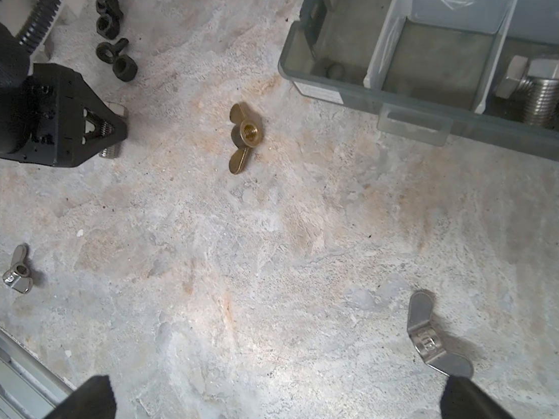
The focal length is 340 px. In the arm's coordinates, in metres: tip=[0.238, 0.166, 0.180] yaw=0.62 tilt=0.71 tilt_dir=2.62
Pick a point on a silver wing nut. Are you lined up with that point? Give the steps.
Silver wing nut: at (433, 340)
Spot straight below the gripper: (348, 311)
Offset right in the picture: about 0.055 m
Offset up in the picture: about -0.013 m
Picture right, in the arm's axes = (cos(yaw), sin(yaw)) = (cos(0.62), sin(0.62)) = (0.814, 0.581)
Picture up, in the arm's axes = (-sin(yaw), cos(yaw)) = (-0.581, 0.814)
Move = offset right * picture right + offset up * picture up = 0.055 * (0.814, 0.581) + (-0.013) * (-0.581, 0.814) = (0.052, 0.021) m
Goal = tip + move = (0.238, 0.166) + (0.052, 0.021) = (0.290, 0.187) m
Distance to move = sqrt(0.052^2 + 0.021^2) = 0.056 m
Lined up (within 0.02 m)? 0.056 >= 0.02, so no
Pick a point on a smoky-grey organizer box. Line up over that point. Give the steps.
Smoky-grey organizer box: at (426, 116)
Spot straight below the gripper: (348, 311)
Offset right in the picture: about 0.057 m
Offset up in the picture: about 0.114 m
Picture right, in the arm's axes = (cos(yaw), sin(yaw)) = (cos(0.62), sin(0.62)) = (0.814, 0.581)
Picture up, in the arm's axes = (-sin(yaw), cos(yaw)) = (-0.581, 0.814)
Move = offset right * picture right + offset up * picture up = 0.057 * (0.814, 0.581) + 0.114 * (-0.581, 0.814) = (-0.020, 0.126) m
Goal = tip + move = (0.238, 0.166) + (-0.020, 0.126) = (0.218, 0.292) m
Distance to move = sqrt((-0.020)^2 + 0.126^2) = 0.128 m
Lined up before moving (within 0.02 m)? 0.128 >= 0.02, so no
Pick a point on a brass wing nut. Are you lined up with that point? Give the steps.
Brass wing nut: at (245, 130)
Spot straight below the gripper: (348, 311)
Offset right in the picture: about -0.078 m
Offset up in the picture: about 0.134 m
Picture right, in the arm's axes = (cos(yaw), sin(yaw)) = (cos(0.62), sin(0.62)) = (0.814, 0.581)
Picture up, in the arm's axes = (-sin(yaw), cos(yaw)) = (-0.581, 0.814)
Move = offset right * picture right + offset up * picture up = -0.078 * (0.814, 0.581) + 0.134 * (-0.581, 0.814) = (-0.141, 0.064) m
Goal = tip + move = (0.238, 0.166) + (-0.141, 0.064) = (0.097, 0.230) m
Distance to move = sqrt((-0.141)^2 + 0.064^2) = 0.155 m
Lined up (within 0.02 m)? 0.155 >= 0.02, so no
